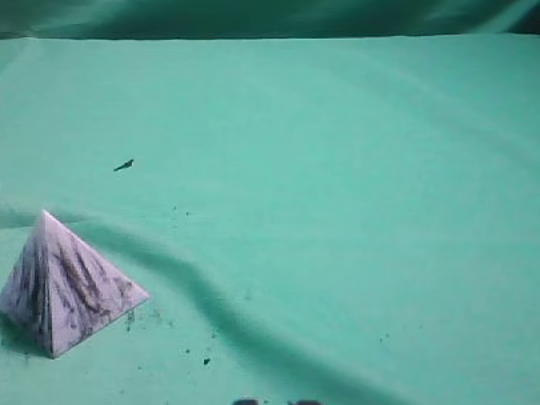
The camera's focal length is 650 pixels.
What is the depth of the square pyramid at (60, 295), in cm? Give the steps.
True size ≈ 5.6 cm
Endpoints: (25, 338), (97, 252)
Size in the image = √((97 − 25)² + (338 − 252)²) = 112 px
Distance = focal length × true size ÷ size in the image = 650 × 5.6 ÷ 112 = 32.5 cm
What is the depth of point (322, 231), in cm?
39.7
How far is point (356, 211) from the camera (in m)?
0.413
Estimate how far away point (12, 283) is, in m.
0.340
